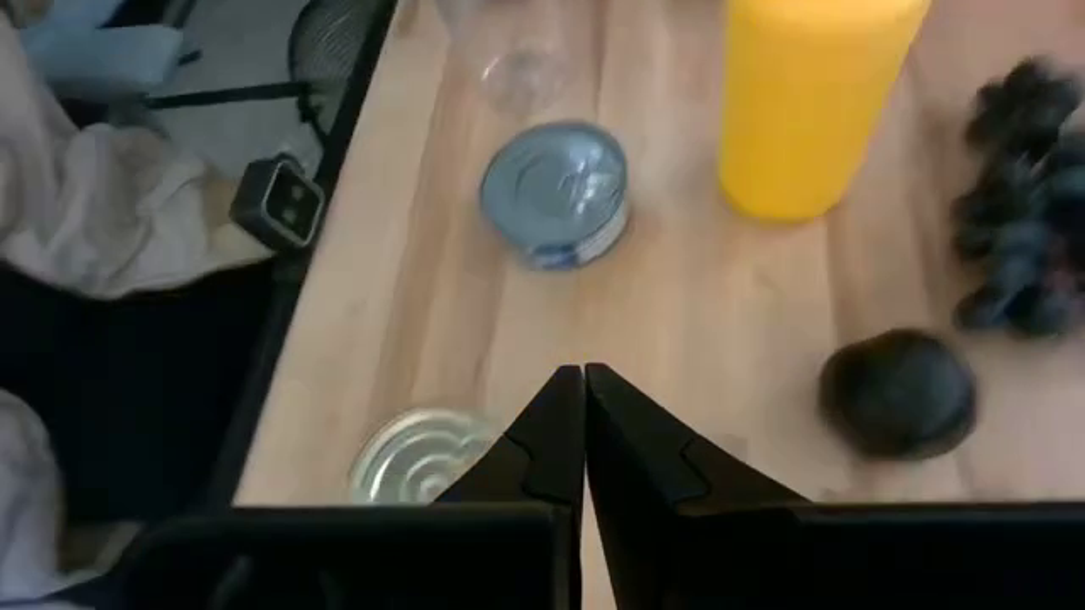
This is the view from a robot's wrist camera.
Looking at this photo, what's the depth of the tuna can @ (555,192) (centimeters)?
Around 31 centimeters
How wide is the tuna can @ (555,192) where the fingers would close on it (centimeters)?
Around 8 centimeters
